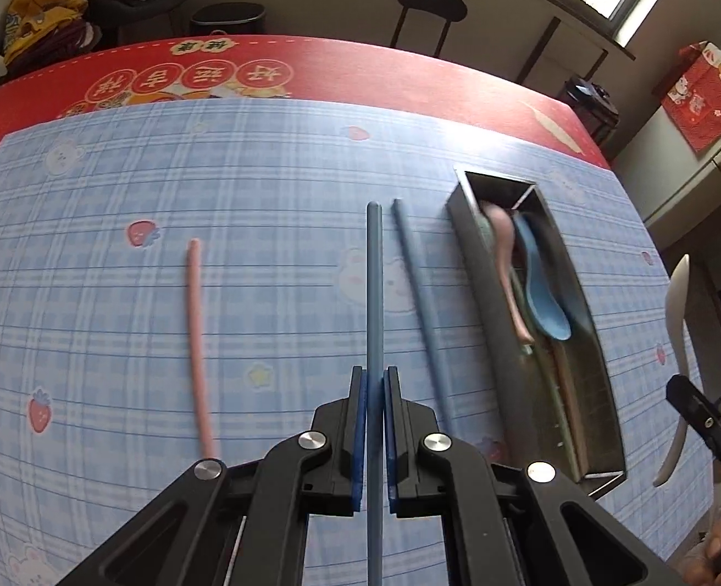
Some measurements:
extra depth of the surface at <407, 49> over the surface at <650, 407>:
29.1 inches
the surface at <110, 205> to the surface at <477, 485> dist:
12.1 inches
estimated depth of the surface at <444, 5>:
31.2 inches
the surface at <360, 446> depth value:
3.2 inches
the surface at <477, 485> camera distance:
2.4 inches
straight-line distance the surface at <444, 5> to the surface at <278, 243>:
43.9 inches
